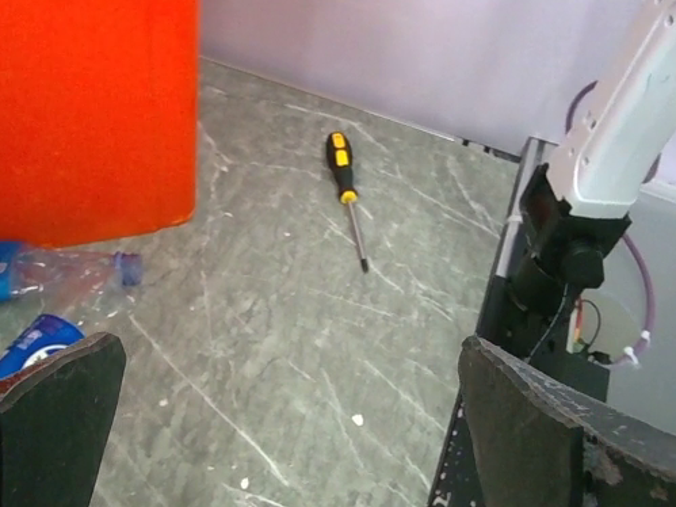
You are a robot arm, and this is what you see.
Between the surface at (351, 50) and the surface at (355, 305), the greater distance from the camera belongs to the surface at (351, 50).
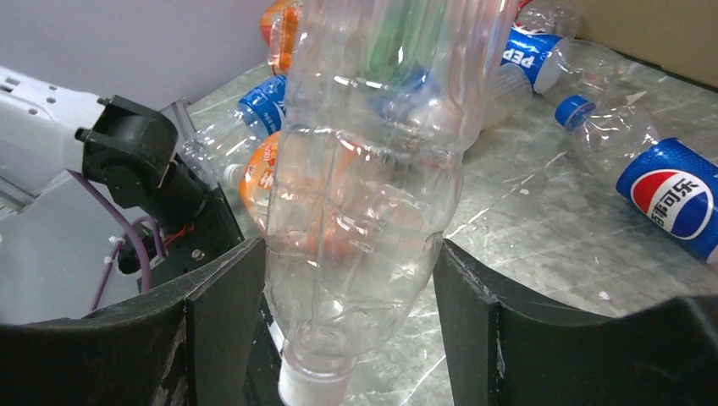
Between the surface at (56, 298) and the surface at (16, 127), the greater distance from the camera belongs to the surface at (56, 298).
